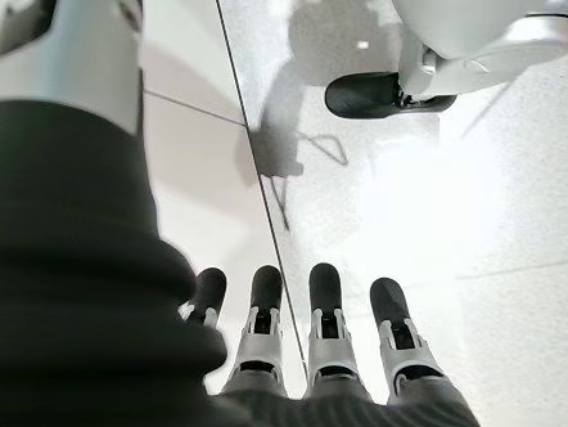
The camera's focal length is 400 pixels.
Which one is farther, camera-wise: the spot at pixel <239, 175> or the spot at pixel <211, 243>?
A) the spot at pixel <211, 243> B) the spot at pixel <239, 175>
B
Give me the range from the camera to the spot at pixel <336, 129>.
A) 0.30 m B) 0.60 m
B
Can you tell how far the spot at pixel <357, 176> is from the camera?
A) 0.94 m B) 0.60 m
B
Which lies at the greater depth: the spot at pixel <509, 256> or the spot at pixel <179, 61>?
A) the spot at pixel <509, 256> B) the spot at pixel <179, 61>
A
Can you tell how far the spot at pixel <234, 73> is from the camera?
A) 0.06 m B) 0.60 m C) 0.12 m D) 0.27 m
B
